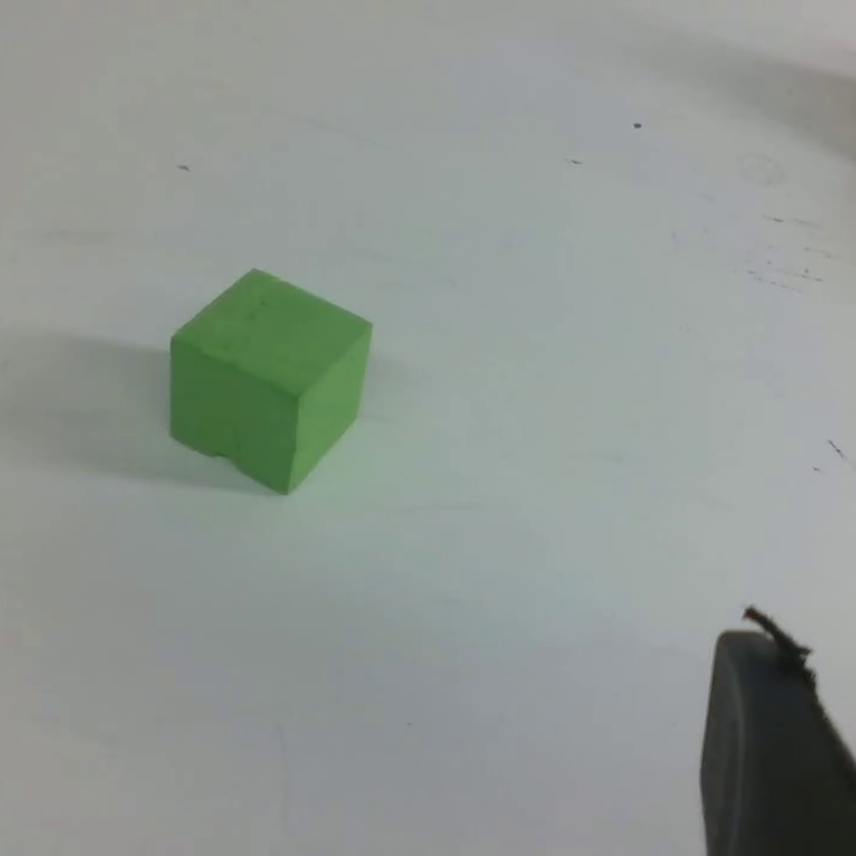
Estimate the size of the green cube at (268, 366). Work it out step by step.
True span ≈ 4.7 cm
Endpoints: (223, 458), (307, 291)
Span in pixels = sqrt((307 - 223)^2 + (458 - 291)^2) = 187 px
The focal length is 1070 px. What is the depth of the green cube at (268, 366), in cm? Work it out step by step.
Distance = focal length * true span / span in pixels = 1070 * 4.7 / 187 = 26.9 cm
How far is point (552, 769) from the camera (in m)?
0.231
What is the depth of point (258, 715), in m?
0.226
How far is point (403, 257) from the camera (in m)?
0.350
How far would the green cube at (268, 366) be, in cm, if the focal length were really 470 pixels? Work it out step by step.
Distance = focal length * true span / span in pixels = 470 * 4.7 / 187 = 11.8 cm
